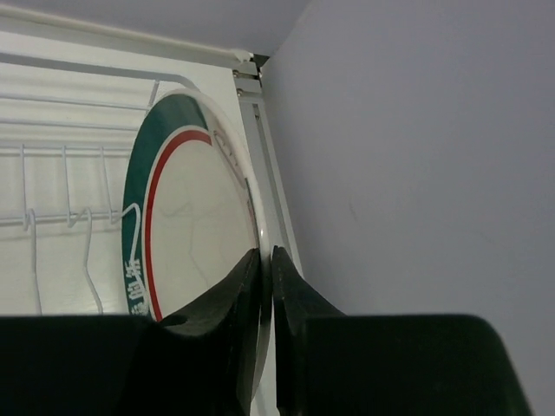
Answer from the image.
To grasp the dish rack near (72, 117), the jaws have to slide left.
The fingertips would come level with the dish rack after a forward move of 7.9 in.
